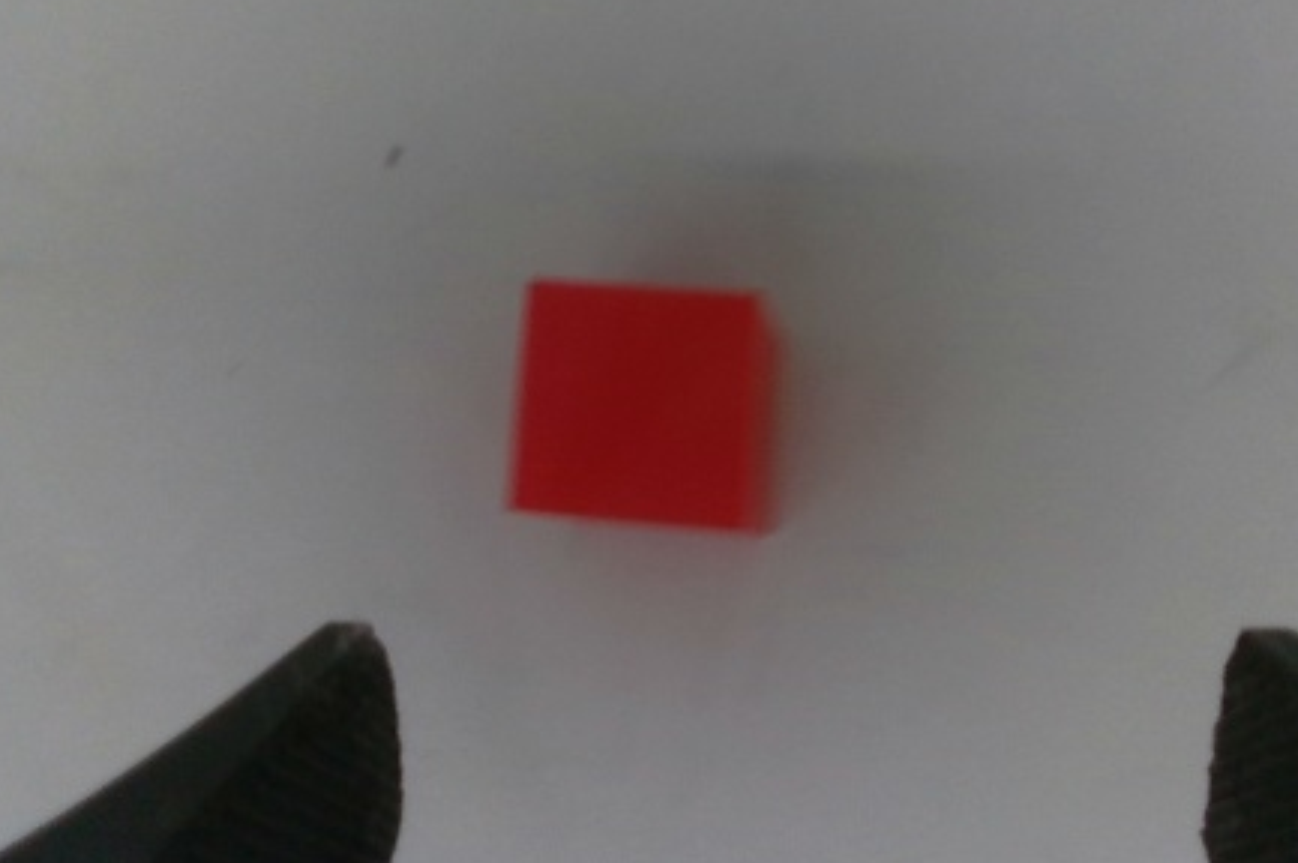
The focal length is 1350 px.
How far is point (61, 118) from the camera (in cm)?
35.3
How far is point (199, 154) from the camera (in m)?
0.347
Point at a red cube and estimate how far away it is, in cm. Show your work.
Pixel: (649, 364)
Edges: (639, 521), (655, 288)
Size in pixels = sqrt((655 - 639)**2 + (521 - 288)**2) = 234 px
True size ~ 4.4 cm
Depth = focal length * true size / size in pixels = 1350 * 4.4 / 234 = 25.4 cm
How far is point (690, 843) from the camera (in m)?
0.313
